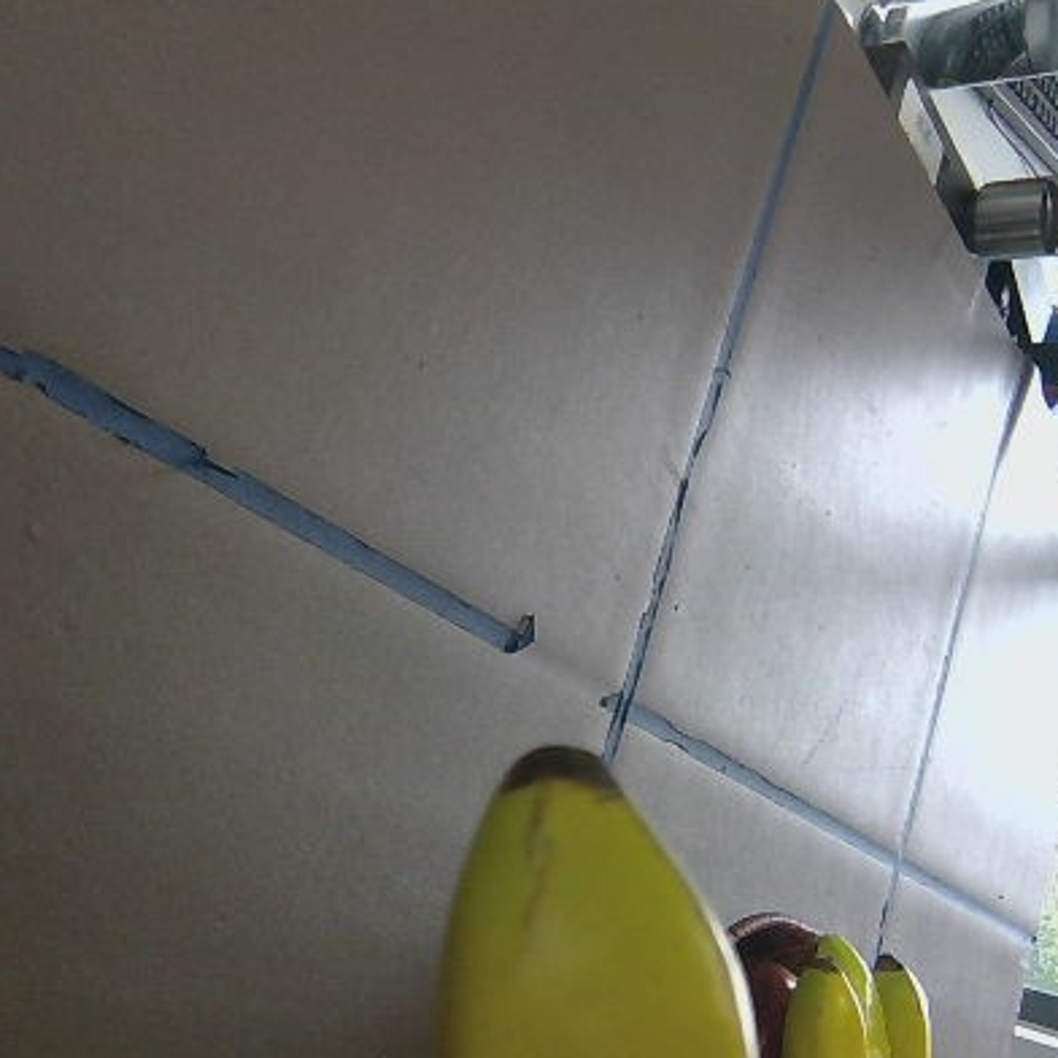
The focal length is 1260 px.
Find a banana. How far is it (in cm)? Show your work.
Position in the image: (597, 1037)
Edge pixels: (441, 1004), (748, 1004)
Apparent span = 748 - 441 = 307 px
Actual span ≈ 3.2 cm
Distance = focal length * actual span / apparent span = 1260 * 3.2 / 307 = 13.1 cm
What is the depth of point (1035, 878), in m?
1.162
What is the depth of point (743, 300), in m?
0.630
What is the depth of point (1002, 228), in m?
0.927
